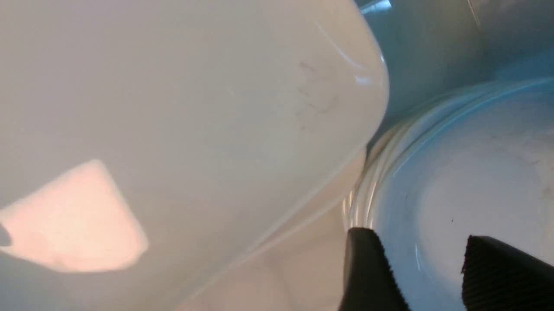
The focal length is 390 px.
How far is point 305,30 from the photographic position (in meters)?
0.182

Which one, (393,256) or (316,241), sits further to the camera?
(316,241)

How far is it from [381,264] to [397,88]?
161 mm

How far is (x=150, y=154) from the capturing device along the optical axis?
0.199 m

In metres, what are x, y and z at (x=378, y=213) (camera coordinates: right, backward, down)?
(0.045, -0.175, 0.024)

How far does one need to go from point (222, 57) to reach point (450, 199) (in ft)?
0.435

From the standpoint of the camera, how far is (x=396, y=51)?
23.0 centimetres

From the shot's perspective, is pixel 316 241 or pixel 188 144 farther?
pixel 316 241

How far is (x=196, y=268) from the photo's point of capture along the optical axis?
202mm

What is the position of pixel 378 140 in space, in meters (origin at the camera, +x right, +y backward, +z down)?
(0.052, -0.204, -0.011)

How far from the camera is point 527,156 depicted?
0.604 feet

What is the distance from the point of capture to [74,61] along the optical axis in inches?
7.30

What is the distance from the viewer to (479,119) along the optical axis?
0.171 meters

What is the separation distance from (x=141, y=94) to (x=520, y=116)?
17.5 cm

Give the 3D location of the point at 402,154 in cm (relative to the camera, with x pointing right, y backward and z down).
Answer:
(5.4, -17.1, -0.3)

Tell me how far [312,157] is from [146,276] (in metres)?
0.106

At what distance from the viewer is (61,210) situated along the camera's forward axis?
20.1 cm

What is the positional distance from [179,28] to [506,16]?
0.189 m

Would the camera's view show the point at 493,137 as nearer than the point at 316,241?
Yes

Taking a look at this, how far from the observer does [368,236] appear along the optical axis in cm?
11.1

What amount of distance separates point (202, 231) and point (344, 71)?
4.26 inches
